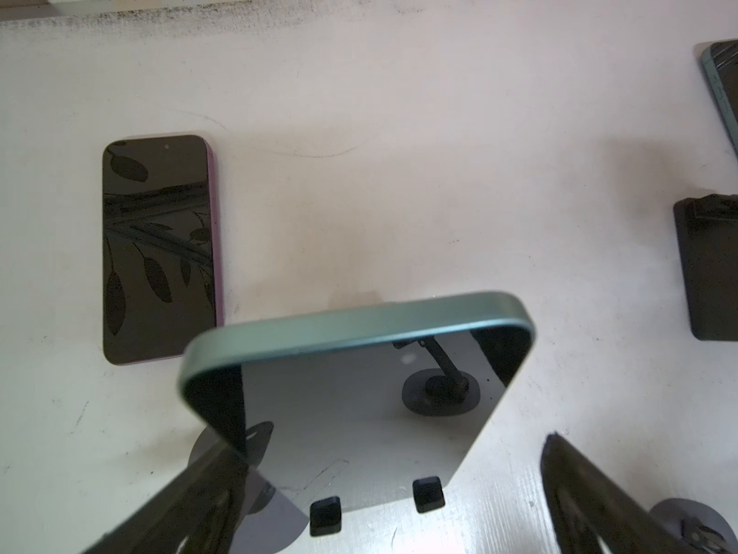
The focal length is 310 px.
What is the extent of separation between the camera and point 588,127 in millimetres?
262

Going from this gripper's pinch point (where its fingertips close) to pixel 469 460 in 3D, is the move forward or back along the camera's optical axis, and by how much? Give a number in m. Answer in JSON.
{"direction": "forward", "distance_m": 0.116}

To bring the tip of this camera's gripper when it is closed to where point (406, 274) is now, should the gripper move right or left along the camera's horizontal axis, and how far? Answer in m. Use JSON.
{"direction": "right", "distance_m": 0.021}

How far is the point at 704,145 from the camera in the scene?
26.3 cm

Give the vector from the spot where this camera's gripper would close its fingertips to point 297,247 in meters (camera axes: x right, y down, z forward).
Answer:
(-0.060, -0.070, 0.139)

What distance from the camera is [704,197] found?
0.771 feet

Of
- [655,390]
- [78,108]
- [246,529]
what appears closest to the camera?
[246,529]

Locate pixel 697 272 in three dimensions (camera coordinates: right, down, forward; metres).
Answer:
(0.273, -0.004, 0.233)

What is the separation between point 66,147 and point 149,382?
173mm

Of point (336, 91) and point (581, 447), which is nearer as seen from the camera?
point (581, 447)

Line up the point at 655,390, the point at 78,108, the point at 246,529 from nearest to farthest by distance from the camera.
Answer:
the point at 246,529 < the point at 655,390 < the point at 78,108

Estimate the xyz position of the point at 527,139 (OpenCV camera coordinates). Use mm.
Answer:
(139, -112, 257)

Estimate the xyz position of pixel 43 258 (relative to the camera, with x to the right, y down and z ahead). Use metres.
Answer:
(-0.219, -0.012, 0.229)

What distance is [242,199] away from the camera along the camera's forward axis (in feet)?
0.786

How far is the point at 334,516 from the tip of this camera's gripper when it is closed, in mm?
89

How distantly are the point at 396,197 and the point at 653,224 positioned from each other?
0.740 feet

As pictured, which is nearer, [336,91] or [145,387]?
[145,387]

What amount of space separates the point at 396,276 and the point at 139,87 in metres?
0.241

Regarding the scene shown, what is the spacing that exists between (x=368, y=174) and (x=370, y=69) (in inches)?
3.63

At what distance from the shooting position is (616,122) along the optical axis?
26.4 centimetres

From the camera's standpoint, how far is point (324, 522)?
15.3cm

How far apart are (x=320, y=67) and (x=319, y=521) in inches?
11.70

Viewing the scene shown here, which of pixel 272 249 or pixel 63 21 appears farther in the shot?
pixel 63 21

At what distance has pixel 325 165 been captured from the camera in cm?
24.7

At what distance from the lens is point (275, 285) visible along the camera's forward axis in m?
0.229

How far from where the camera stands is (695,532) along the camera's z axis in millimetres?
196

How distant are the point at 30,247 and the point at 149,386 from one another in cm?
12.2
